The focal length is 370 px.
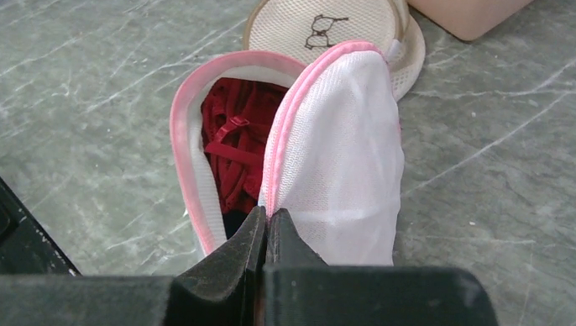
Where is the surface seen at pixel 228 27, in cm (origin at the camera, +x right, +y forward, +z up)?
(-7.3, 45.3, 16.7)

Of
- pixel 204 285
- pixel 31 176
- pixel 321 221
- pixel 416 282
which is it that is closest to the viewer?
pixel 416 282

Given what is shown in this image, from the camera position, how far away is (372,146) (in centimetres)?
17.2

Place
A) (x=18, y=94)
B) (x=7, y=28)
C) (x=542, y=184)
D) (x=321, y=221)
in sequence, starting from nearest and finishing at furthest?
(x=321, y=221), (x=542, y=184), (x=18, y=94), (x=7, y=28)

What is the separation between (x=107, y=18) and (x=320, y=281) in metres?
0.574

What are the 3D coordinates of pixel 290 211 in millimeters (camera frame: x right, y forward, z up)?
(1, 140, -19)

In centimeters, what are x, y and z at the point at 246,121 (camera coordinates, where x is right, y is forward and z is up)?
(-2.8, 24.7, 2.8)

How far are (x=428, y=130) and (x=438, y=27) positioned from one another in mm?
132

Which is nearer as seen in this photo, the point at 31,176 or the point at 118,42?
the point at 31,176

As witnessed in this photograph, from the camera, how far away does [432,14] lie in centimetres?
38.5

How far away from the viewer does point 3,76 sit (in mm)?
485

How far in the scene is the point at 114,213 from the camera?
361mm

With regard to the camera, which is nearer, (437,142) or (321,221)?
(321,221)

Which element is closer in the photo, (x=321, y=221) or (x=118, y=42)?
(x=321, y=221)

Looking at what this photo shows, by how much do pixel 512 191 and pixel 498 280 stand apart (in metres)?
0.078

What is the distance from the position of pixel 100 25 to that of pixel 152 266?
35.4 centimetres

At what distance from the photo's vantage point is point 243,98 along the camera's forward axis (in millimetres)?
264

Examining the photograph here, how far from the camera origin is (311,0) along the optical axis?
1.321ft

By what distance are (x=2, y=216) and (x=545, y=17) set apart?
602 millimetres

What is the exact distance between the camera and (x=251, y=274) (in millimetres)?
81

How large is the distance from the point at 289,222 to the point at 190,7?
44.3 centimetres

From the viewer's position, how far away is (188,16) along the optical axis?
47.5cm

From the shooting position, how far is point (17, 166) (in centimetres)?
41.2
